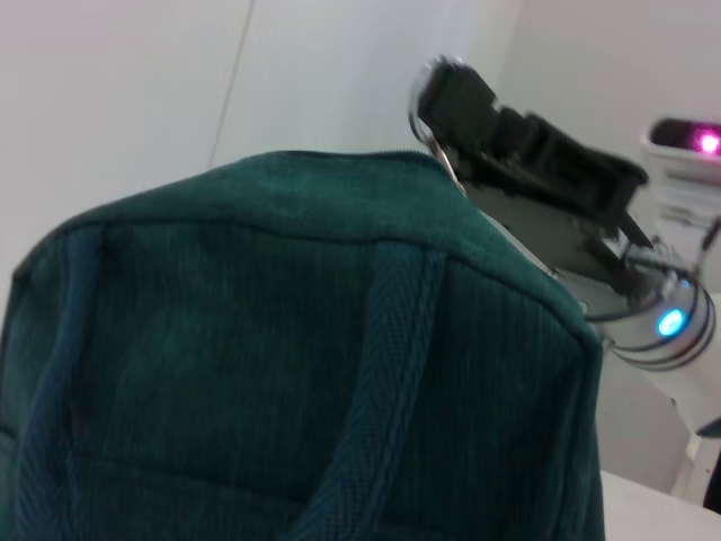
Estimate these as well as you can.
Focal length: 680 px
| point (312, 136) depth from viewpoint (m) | 0.80 |
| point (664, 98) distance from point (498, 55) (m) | 0.33 |
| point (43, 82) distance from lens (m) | 0.44 |
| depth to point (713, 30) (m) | 1.32 |
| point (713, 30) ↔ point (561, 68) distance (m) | 0.28 |
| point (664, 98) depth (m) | 1.35 |
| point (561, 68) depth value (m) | 1.38 |
